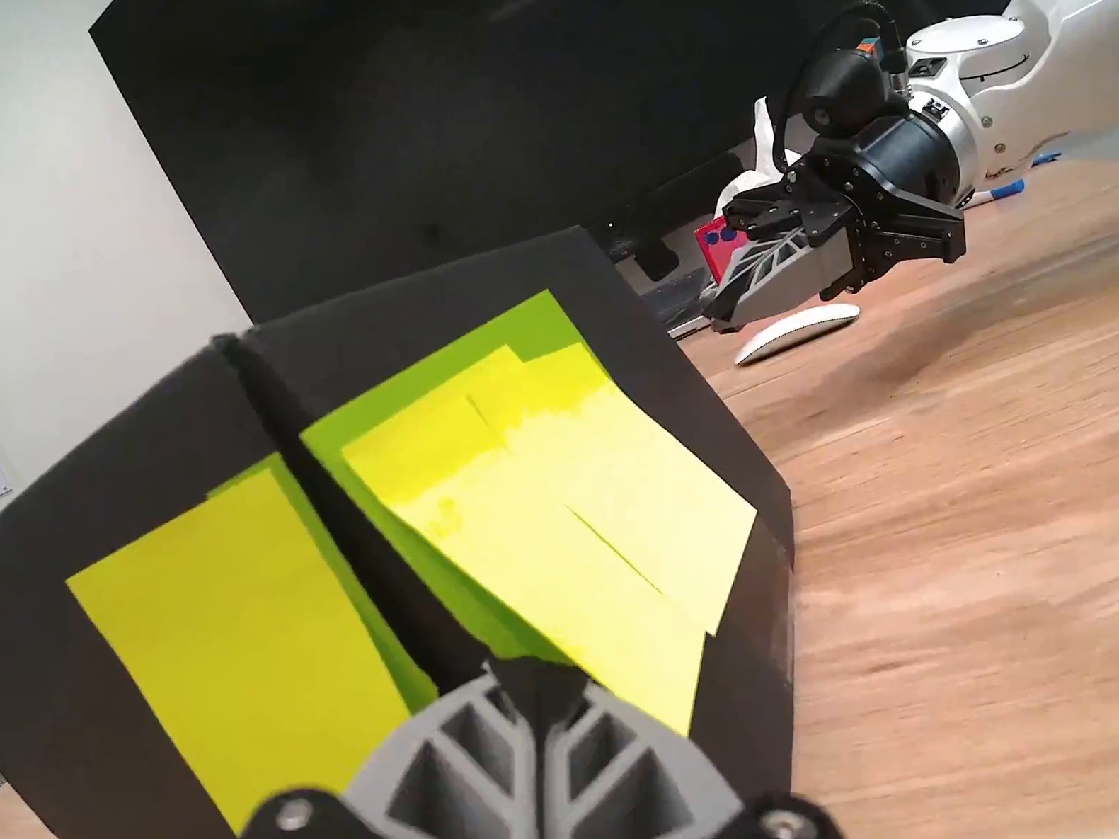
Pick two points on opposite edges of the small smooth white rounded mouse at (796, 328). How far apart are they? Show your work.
Physical size ≈ 10.3 cm
Endpoints: (738, 352), (854, 305)
Apparent size = √((854 - 738)² + (352 - 305)²) = 125 px
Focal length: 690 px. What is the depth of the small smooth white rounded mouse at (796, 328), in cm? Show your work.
Depth = focal length · physical size / apparent size = 690 · 10.3 / 125 = 56.9 cm
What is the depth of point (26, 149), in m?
1.617
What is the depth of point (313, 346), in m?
0.126
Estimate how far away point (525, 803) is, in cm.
8.4
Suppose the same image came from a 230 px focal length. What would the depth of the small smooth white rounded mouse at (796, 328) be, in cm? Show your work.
Depth = focal length · physical size / apparent size = 230 · 10.3 / 125 = 19.0 cm
